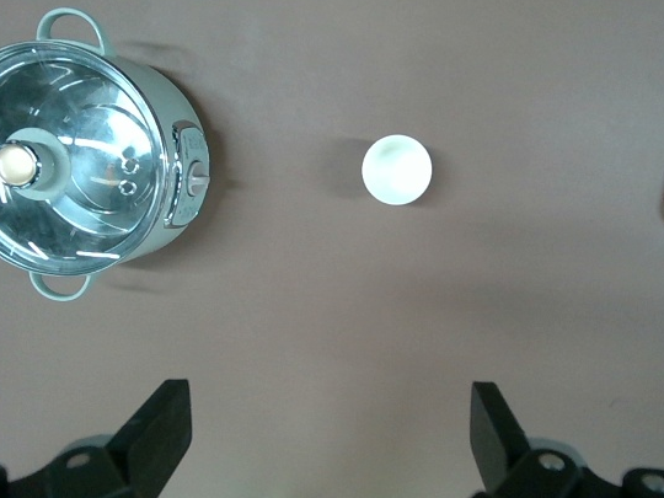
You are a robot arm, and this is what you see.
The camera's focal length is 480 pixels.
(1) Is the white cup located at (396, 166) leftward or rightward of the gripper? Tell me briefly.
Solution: With the gripper as reference, the white cup located at (396, 166) sits to the right.
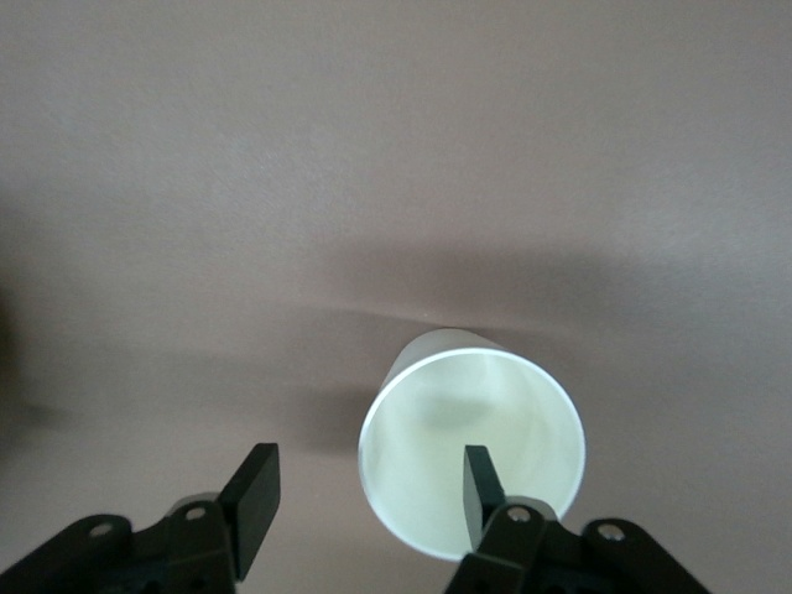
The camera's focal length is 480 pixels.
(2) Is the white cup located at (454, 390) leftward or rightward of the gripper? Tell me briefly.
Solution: With the gripper as reference, the white cup located at (454, 390) sits to the right.
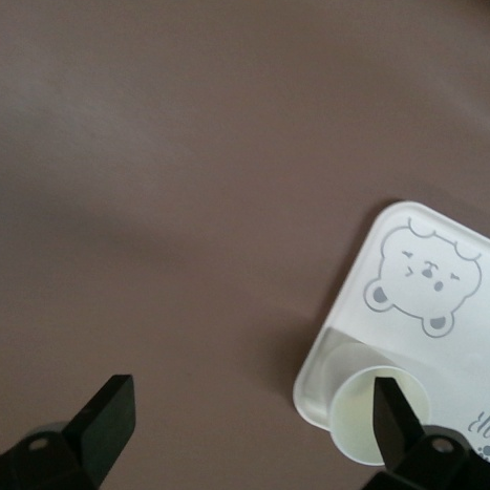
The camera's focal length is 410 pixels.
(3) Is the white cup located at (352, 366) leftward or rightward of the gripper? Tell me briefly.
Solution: With the gripper as reference, the white cup located at (352, 366) sits to the right.
